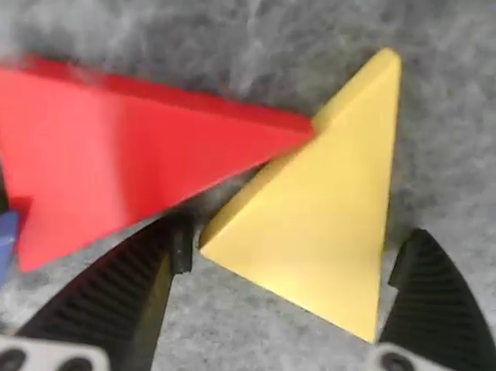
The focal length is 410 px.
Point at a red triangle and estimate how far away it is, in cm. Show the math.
Pixel: (103, 150)
Edges: (2, 169), (301, 116)
Size in pixels = sqrt((301 - 2)**2 + (169 - 116)**2) = 304 px
True size ~ 7.1 cm
Depth = focal length * true size / size in pixels = 410 * 7.1 / 304 = 9.6 cm
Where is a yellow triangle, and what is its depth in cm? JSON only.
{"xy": [300, 232], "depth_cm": 10.5}
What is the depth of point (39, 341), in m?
0.075
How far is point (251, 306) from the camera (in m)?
0.137
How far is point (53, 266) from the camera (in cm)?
13.1
